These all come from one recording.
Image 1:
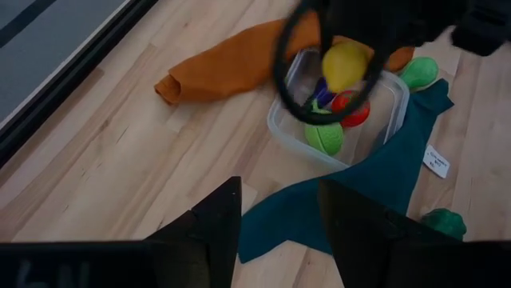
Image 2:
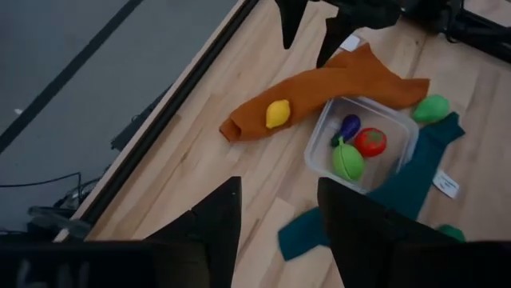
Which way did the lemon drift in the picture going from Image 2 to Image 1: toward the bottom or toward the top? Toward the top
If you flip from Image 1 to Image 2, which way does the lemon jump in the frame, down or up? Down
